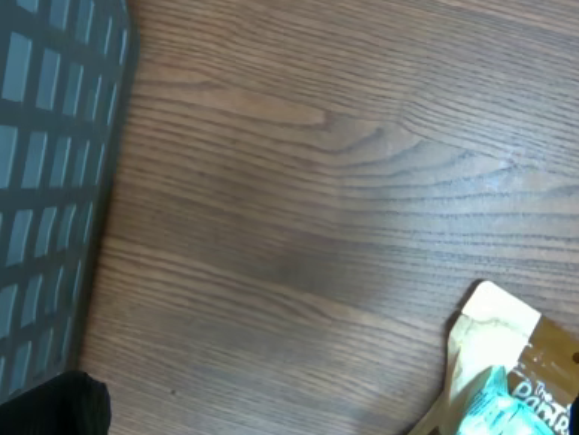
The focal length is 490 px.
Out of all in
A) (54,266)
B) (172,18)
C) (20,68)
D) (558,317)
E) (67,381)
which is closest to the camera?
(67,381)

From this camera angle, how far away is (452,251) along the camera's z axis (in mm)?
319

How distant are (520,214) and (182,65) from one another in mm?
248

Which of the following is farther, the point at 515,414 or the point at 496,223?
the point at 496,223

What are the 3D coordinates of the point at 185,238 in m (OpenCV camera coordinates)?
(-0.071, 0.015, 0.342)

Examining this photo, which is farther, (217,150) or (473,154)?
(217,150)

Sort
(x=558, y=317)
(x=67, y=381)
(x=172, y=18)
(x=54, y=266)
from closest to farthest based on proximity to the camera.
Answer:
(x=67, y=381)
(x=54, y=266)
(x=558, y=317)
(x=172, y=18)

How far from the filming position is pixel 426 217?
12.61 inches

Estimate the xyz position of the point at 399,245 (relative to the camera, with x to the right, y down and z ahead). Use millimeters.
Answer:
(75, 19, 324)

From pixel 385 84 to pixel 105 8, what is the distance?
171 millimetres

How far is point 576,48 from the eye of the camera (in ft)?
0.99

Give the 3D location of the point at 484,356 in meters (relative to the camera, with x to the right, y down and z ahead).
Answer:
(0.123, 0.088, 0.295)

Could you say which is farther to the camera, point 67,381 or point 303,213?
point 303,213

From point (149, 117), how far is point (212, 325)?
0.489 feet

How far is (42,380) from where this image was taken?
300 mm

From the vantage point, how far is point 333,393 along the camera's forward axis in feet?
1.10

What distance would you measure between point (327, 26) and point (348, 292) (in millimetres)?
179

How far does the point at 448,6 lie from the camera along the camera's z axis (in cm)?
31.1

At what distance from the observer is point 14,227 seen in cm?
23.3

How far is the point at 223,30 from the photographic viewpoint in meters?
0.33

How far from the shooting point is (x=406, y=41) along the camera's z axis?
316 mm

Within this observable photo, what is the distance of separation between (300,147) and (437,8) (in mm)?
128

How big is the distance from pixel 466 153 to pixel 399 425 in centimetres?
19.4
